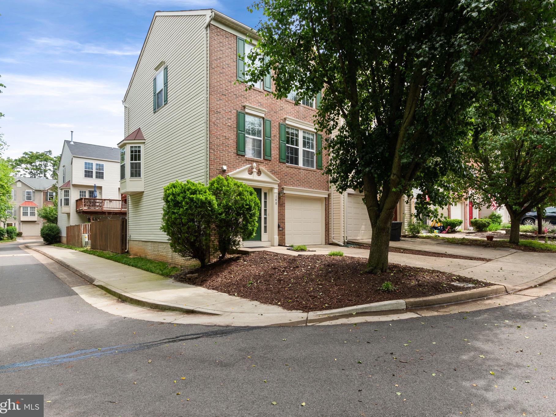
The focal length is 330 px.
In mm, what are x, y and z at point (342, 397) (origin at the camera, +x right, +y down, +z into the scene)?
(579, 1697, 2960)

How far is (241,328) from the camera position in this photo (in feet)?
16.8

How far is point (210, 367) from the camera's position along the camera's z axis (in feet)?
12.2

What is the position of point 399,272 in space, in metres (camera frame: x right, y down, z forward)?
(2.82, 1.47, 7.59)

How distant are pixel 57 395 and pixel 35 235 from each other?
63677 mm

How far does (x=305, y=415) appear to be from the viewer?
2719 millimetres

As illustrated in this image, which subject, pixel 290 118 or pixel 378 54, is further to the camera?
pixel 290 118

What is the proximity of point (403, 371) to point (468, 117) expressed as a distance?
593cm

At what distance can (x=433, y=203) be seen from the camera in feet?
24.2

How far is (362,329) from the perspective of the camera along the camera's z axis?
4798 mm

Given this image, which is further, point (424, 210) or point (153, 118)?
point (153, 118)

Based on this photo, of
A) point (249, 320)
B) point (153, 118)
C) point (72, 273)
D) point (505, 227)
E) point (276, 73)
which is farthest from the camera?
point (505, 227)

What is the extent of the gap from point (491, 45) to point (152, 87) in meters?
13.9

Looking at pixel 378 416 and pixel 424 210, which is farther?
pixel 424 210

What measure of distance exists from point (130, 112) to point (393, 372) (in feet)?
61.3

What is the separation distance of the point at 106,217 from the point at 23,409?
3003 cm

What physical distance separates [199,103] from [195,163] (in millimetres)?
2111

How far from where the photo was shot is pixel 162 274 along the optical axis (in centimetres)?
1078

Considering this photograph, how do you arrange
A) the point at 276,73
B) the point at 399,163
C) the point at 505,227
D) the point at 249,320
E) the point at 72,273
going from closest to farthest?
the point at 249,320, the point at 399,163, the point at 276,73, the point at 72,273, the point at 505,227

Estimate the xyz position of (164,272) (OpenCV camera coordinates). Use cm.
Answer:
(-365, 208, 1086)

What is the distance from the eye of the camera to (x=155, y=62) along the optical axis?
1527 centimetres

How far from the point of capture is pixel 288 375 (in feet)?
11.3

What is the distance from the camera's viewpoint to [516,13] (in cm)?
537
